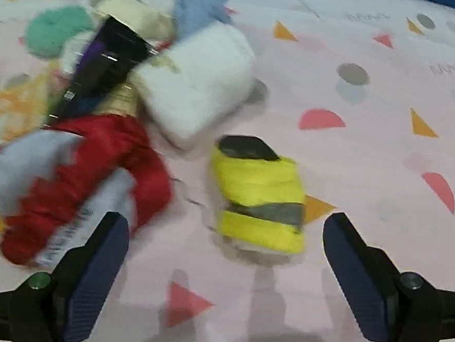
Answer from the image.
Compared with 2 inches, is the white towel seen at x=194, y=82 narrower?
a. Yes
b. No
b.
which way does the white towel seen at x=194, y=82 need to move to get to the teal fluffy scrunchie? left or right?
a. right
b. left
b.
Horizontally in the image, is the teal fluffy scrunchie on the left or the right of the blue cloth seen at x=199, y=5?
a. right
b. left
b.
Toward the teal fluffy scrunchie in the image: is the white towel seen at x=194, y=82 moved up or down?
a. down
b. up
b.
